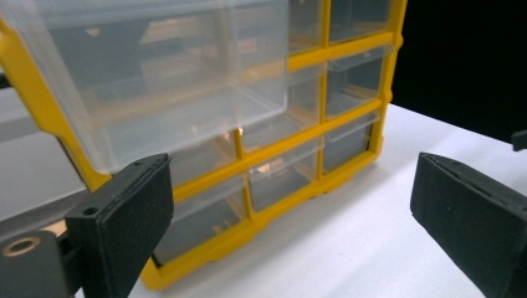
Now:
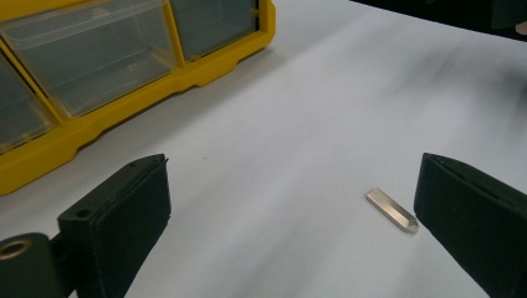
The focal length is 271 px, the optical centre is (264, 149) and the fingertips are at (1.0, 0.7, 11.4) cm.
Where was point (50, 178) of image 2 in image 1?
[237, 253]
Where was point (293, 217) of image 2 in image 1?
out of view
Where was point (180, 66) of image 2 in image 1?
[317, 179]
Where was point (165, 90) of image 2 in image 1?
[306, 196]
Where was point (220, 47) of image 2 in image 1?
[342, 164]
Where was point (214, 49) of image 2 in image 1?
[338, 165]
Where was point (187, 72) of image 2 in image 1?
[321, 184]
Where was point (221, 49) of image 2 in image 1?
[344, 165]
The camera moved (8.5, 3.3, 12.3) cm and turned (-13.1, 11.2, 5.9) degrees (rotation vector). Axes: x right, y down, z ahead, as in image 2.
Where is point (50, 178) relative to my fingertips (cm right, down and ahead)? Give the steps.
In image 1: (237, 253)
Lens distortion: small
Without the rotation = (237, 253) rotated by (13.1, -11.2, -5.9) degrees = (193, 194)
Shift in x = 193 - 50 = 143 px
Pixels from centre = 193 - 264 = -71 px
Depth = (focal length * move right - pixels from centre * move ahead) / shift = (271 * 8.5 - (-71) * 12.3) / 143 = (2303.5 - (-873.3)) / 143 = 3176.8 / 143 = 22.2 cm
Right of the camera: about -17.8 cm
Down from the camera: about 2.4 cm
Offset = (right, down, depth) - fingertips = (-17.8, 2.4, 22.2) - (1.0, 0.7, 11.4) = (-18.8, 1.7, 10.8) cm
Would the fingertips close on that exact spot? no
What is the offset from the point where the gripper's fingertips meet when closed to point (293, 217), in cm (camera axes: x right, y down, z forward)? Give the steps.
In image 1: out of view, so can't triangulate
Depth: about 19.0 cm
Right of the camera = (x - centre x) * depth / focal length = (293 - 264) * 19.0 / 271 = 2.0 cm
Down from the camera = (y - centre y) * depth / focal length = (217 - 149) * 19.0 / 271 = 4.8 cm
Offset = (right, down, depth) - fingertips = (2.0, 4.8, 19.0) - (1.0, 0.7, 11.4) = (1.0, 4.1, 7.6) cm
Would the fingertips close on that exact spot? no
